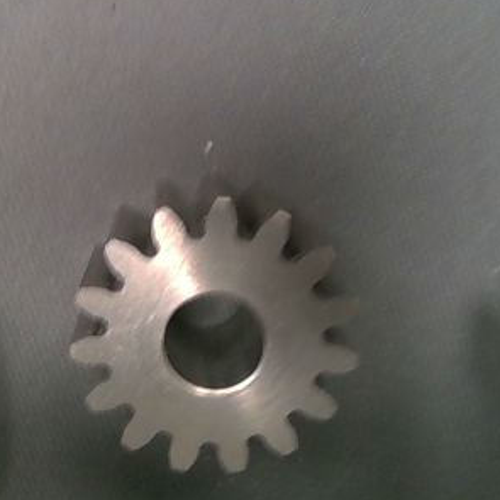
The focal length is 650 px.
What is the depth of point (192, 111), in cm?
11.7
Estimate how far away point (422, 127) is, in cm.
11.8
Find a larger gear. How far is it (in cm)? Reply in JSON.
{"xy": [226, 265], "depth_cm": 9.5}
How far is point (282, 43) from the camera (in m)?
0.115
